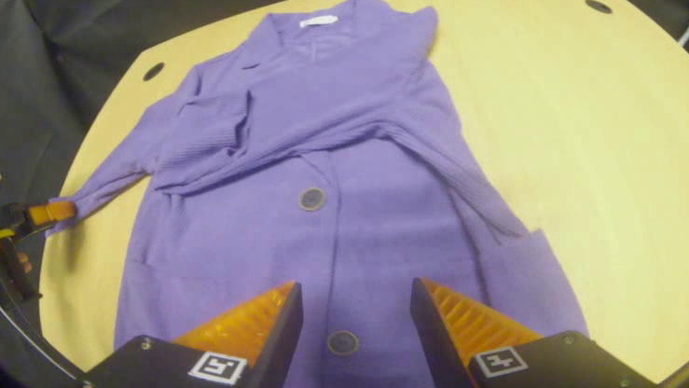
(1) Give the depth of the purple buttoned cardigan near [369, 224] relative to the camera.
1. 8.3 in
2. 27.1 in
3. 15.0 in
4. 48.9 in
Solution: 1.
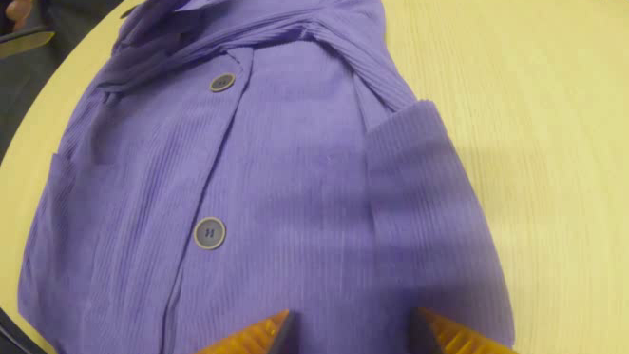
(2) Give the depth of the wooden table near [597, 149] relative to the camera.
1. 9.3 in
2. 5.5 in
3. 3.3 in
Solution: 2.
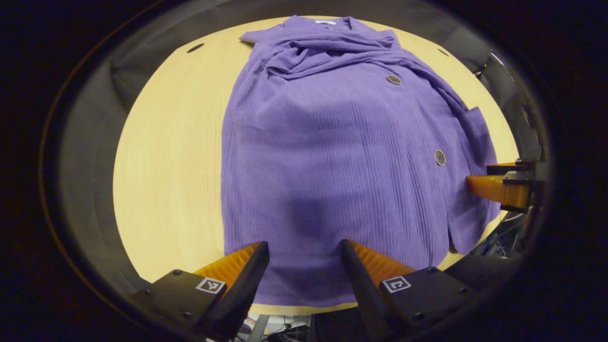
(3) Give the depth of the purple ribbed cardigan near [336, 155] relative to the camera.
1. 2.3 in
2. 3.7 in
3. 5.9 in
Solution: 3.
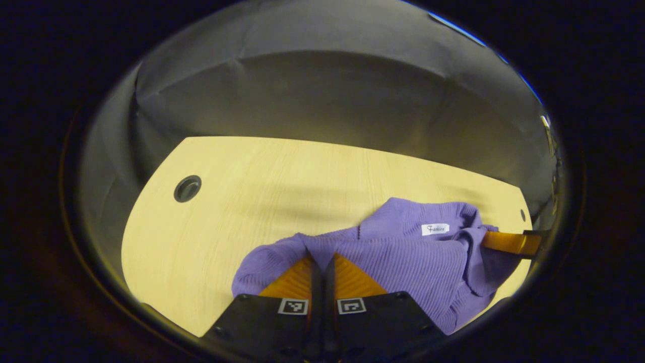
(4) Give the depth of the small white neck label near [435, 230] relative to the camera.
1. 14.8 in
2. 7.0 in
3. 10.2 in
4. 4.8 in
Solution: 2.
